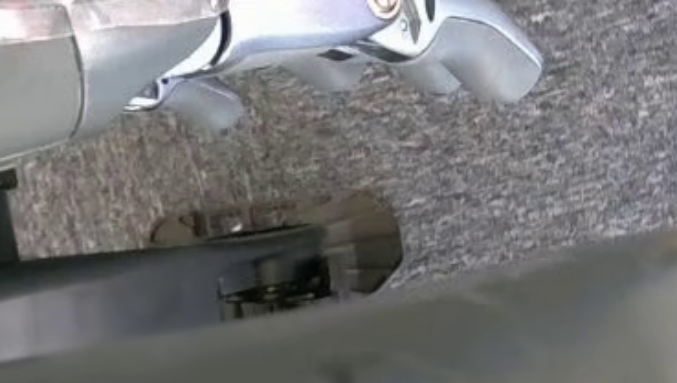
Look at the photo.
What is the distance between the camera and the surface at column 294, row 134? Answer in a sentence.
The surface at column 294, row 134 sits about 52.1 centimeters away.

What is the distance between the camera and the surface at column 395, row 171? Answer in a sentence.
The surface at column 395, row 171 sits about 50.9 centimeters away.

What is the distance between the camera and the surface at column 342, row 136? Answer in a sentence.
The surface at column 342, row 136 sits about 51.5 centimeters away.

